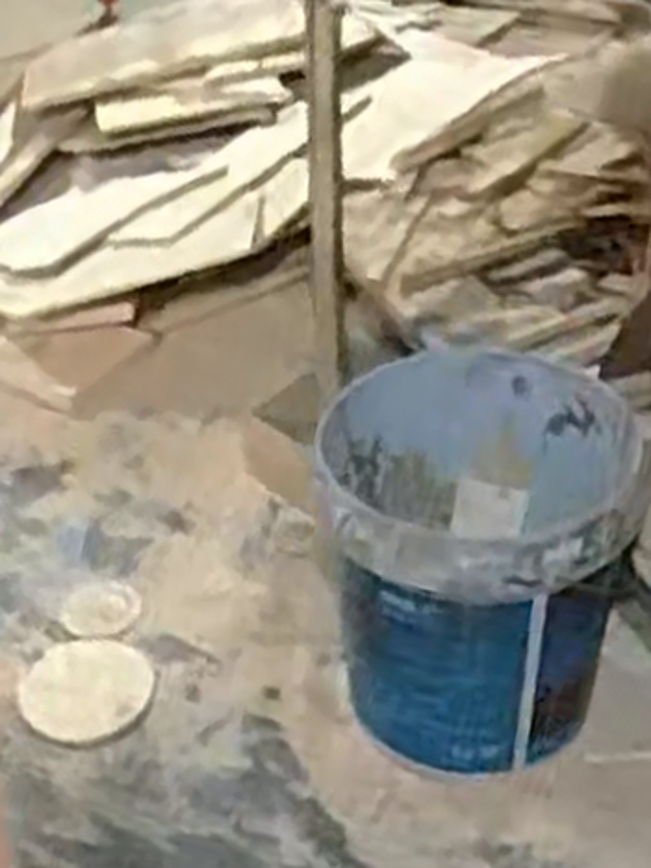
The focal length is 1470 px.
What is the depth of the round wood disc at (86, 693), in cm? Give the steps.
Endpoints: (15, 690), (155, 690)
Actual span ~ 14.7 cm
Span in the image = 155 - 15 = 140 px
Depth = focal length * actual span / span in the image = 1470 * 14.7 / 140 = 154.3 cm
